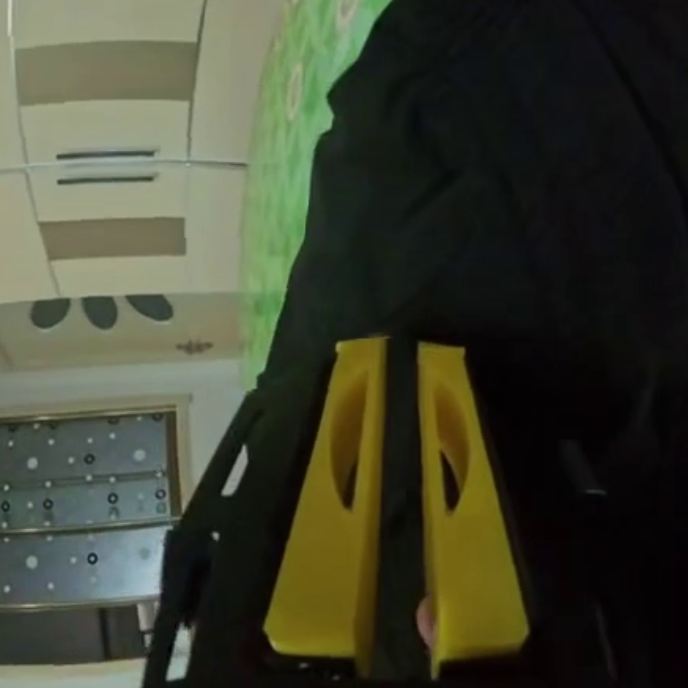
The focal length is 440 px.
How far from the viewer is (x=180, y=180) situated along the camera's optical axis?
119.1 cm

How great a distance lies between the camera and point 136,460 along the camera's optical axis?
8.979 ft

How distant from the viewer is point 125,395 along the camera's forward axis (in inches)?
116.29

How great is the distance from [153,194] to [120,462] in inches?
84.50

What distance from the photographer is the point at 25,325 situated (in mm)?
2410

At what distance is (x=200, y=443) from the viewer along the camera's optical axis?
9.524ft

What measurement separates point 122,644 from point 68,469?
1.174 meters

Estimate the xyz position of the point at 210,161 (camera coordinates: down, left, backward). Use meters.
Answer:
(-0.513, 0.381, -1.172)

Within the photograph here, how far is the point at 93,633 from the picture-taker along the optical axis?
2021 mm

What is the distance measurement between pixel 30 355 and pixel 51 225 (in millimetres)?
1937

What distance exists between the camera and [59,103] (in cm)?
91.0

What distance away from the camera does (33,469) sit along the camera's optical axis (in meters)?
2.502

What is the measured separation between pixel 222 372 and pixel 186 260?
192.5 cm

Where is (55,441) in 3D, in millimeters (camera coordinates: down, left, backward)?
(600, 2016, -2666)

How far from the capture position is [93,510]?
2.475 m

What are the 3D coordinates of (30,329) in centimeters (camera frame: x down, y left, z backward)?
(-14.8, 200.1, -245.3)

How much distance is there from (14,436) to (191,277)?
7.410 ft

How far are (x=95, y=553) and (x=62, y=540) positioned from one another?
0.241m
